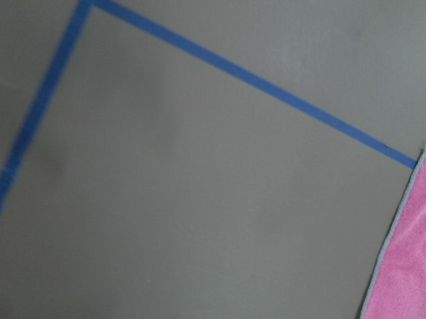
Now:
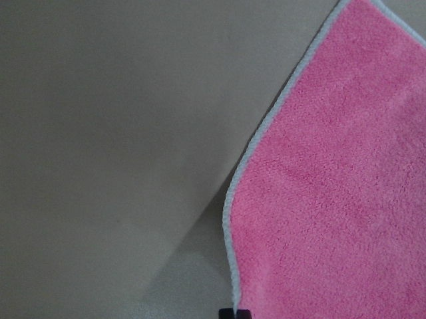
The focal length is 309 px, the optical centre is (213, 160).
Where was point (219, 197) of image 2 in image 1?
out of view
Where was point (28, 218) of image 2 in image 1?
out of view
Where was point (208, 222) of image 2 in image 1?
out of view
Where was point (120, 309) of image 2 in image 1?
out of view
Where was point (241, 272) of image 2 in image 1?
out of view
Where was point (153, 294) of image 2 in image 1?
out of view
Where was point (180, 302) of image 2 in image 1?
out of view
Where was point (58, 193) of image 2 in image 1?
out of view
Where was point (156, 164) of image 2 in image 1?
out of view
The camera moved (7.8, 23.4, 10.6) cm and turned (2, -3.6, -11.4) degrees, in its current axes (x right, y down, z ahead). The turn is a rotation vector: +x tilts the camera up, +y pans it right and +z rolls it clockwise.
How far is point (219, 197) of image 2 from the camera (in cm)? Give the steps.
Same point in image 1: out of view, so can't triangulate
Depth by eye ≈ 20.7 cm
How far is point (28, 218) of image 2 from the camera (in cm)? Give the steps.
Same point in image 1: out of view, so can't triangulate
Depth by eye ≈ 18.2 cm
